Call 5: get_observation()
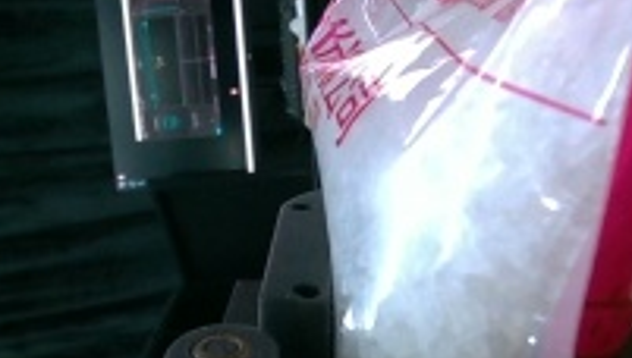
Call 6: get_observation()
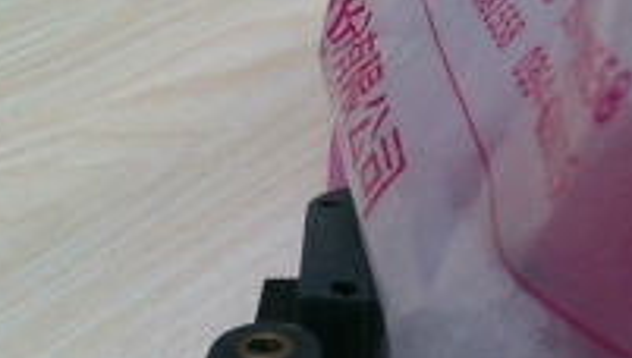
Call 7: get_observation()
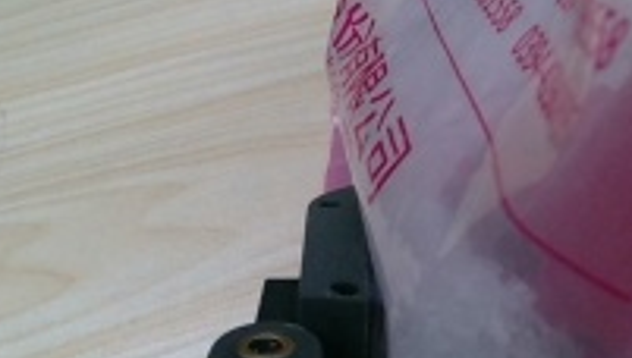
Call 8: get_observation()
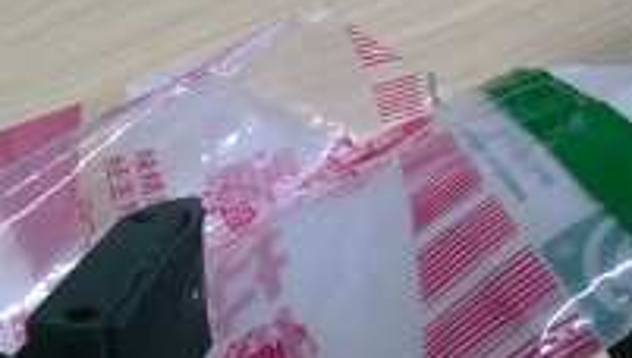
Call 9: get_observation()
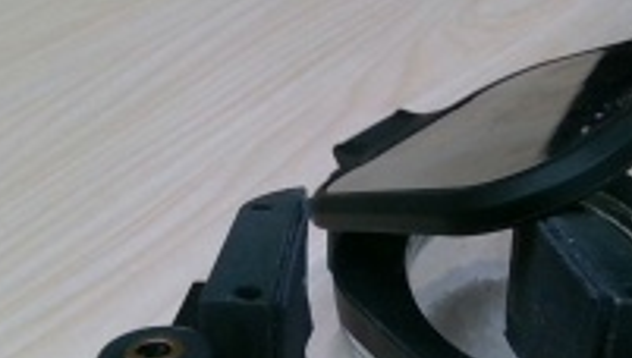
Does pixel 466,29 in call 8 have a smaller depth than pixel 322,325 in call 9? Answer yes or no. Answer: no
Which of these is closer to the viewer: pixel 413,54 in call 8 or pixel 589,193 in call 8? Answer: pixel 589,193 in call 8
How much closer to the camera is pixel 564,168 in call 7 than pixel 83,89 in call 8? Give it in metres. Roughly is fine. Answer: 0.2 meters
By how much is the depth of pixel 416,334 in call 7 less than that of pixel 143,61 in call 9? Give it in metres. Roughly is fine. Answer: 0.3 meters
